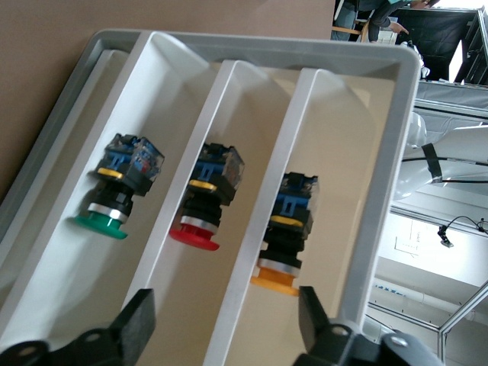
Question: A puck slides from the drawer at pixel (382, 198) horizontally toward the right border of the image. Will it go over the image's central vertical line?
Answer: No.

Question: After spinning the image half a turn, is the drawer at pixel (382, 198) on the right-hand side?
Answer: No.

